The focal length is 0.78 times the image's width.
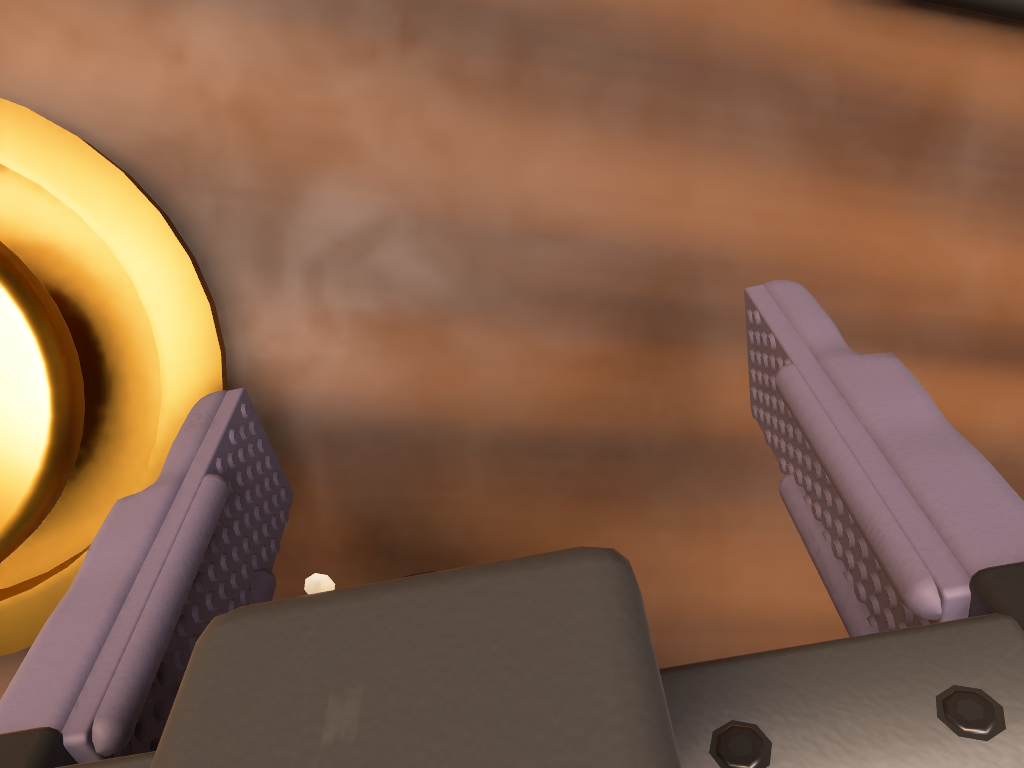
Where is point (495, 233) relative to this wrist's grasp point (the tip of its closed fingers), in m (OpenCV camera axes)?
(-0.002, -0.038, 0.033)

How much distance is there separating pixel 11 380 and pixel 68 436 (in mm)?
13

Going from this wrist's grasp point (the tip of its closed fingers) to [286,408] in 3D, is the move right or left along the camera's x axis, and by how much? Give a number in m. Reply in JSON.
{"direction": "left", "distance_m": 0.050}

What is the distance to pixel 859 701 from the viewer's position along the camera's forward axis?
65 millimetres

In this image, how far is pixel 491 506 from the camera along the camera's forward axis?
0.199m

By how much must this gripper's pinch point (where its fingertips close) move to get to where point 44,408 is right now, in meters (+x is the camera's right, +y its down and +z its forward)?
(-0.079, 0.002, -0.019)

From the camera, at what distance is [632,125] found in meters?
0.195

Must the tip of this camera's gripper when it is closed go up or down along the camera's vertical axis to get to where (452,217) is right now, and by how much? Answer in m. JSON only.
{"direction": "up", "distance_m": 0.041}

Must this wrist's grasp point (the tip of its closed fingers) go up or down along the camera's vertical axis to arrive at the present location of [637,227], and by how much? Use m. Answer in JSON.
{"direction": "up", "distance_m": 0.041}

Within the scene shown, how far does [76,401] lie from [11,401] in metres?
0.010

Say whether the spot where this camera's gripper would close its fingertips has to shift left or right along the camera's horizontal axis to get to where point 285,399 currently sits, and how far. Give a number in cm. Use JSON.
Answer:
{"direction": "left", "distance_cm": 5.0}

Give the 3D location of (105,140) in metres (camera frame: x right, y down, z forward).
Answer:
(-0.086, -0.051, 0.170)

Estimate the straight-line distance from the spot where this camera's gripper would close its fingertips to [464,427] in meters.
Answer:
0.039

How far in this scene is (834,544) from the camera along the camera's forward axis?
11.8 centimetres

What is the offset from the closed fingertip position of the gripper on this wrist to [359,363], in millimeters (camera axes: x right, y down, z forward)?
(-34, -7, 29)

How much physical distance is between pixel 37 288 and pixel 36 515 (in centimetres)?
4.0

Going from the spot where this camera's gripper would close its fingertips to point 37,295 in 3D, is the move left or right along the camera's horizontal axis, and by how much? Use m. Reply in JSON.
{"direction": "left", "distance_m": 0.081}

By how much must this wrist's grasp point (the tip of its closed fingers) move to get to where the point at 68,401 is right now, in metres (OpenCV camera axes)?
(-0.076, 0.000, -0.016)

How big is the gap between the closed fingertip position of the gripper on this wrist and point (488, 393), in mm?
37

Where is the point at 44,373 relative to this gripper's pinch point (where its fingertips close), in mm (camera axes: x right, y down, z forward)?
(-79, -4, -20)
